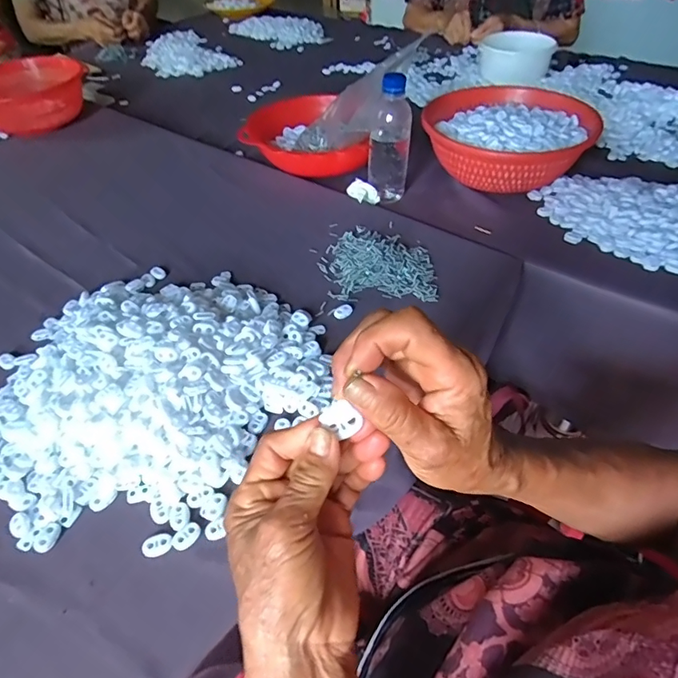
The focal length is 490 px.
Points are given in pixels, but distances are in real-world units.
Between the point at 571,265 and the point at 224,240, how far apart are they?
0.472 metres

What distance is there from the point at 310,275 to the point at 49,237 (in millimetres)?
393

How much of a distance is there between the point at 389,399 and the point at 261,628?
0.116 meters

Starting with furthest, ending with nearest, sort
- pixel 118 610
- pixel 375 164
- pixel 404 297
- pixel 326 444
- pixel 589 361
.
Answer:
1. pixel 375 164
2. pixel 589 361
3. pixel 404 297
4. pixel 118 610
5. pixel 326 444

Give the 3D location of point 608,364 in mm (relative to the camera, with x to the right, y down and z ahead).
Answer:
(356, 33, 641)

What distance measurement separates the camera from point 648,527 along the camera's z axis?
1.084 ft

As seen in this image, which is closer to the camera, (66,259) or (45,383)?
(45,383)

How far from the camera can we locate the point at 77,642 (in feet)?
1.107

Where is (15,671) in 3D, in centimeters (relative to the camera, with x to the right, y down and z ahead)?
(-21.8, 22.4, 32.7)

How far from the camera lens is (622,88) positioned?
1017 millimetres

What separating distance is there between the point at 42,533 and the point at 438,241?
54.9cm

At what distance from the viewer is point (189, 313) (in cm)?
51.0

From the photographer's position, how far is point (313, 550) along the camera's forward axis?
22.6 centimetres

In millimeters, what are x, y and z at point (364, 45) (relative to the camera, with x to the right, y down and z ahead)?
(76, -864, 1427)

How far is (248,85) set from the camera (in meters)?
1.169

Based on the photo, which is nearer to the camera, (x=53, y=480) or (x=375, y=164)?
(x=53, y=480)

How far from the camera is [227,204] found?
77.0cm

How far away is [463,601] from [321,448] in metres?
0.196

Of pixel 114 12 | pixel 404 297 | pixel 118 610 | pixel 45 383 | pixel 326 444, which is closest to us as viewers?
pixel 326 444

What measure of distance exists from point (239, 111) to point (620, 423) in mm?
966

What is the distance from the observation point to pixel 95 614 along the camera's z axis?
350mm

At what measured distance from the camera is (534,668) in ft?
0.888

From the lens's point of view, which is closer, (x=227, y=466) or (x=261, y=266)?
(x=227, y=466)
